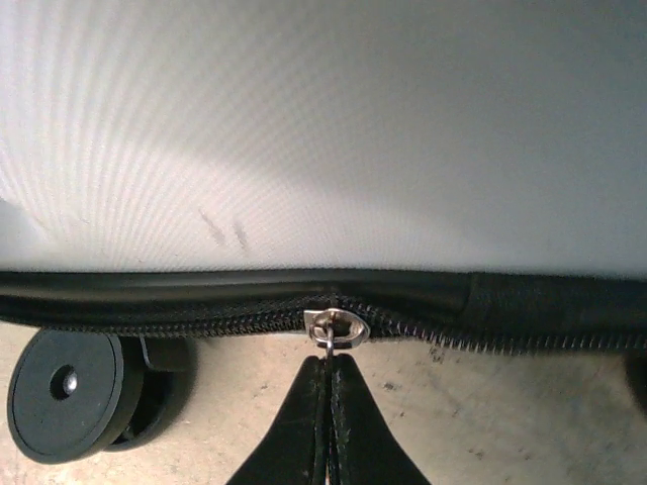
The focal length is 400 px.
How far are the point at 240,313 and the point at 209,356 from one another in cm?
11.4

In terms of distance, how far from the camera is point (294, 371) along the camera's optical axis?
18.7cm

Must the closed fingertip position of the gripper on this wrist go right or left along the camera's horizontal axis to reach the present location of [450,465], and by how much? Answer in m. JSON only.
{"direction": "right", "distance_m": 0.052}

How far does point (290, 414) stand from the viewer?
0.215 ft

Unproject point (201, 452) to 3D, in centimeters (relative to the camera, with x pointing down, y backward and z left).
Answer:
(9.6, -17.8, 5.5)

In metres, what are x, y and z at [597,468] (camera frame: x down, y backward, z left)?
(0.093, -0.160, -0.112)

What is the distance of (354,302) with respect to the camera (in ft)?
0.297

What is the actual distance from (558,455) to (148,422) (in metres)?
0.176

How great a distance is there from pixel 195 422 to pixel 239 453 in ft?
0.082

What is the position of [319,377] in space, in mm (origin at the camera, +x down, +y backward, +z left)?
(27, -79, 1)

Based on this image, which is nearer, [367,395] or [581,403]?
[367,395]

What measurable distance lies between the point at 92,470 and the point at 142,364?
68 mm

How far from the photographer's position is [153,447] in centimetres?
18.1

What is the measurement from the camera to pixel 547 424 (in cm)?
16.8

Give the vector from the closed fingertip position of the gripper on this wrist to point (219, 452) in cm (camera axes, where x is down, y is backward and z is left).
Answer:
(6.3, -8.2, 4.8)

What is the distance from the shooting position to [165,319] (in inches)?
3.75

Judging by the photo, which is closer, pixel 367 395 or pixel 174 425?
pixel 367 395

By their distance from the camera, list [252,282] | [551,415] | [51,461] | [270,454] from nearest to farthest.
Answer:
[270,454], [252,282], [51,461], [551,415]

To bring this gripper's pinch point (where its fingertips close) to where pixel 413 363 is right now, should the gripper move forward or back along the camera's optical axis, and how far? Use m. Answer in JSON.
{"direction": "forward", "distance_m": 0.087}

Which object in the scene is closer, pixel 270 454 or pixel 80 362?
pixel 270 454

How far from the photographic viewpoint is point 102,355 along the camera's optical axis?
6.07 inches

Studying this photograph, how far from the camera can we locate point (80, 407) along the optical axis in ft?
0.493

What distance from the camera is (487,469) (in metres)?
0.164

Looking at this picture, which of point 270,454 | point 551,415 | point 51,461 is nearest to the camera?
point 270,454

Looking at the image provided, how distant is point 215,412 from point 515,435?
0.437ft

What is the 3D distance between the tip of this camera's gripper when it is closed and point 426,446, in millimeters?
102

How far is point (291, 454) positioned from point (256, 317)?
41 millimetres
